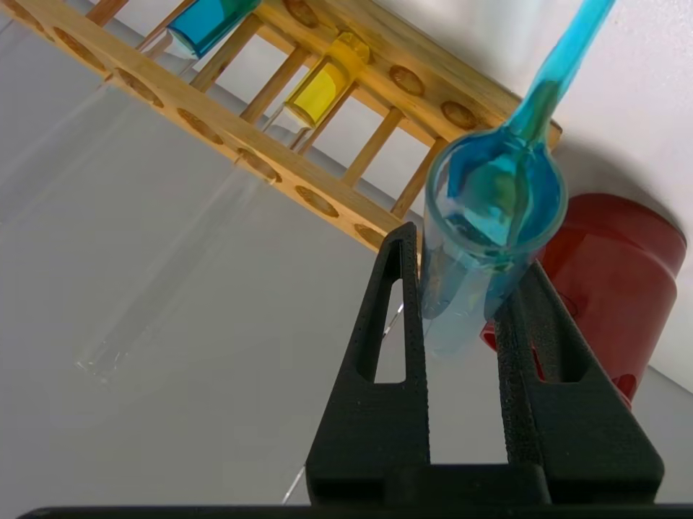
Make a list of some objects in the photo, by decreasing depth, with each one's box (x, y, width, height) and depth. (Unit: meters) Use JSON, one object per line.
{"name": "red ceramic mug", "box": [541, 194, 146, 210], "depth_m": 0.218}
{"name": "glass test tube", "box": [77, 32, 293, 349], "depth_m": 0.201}

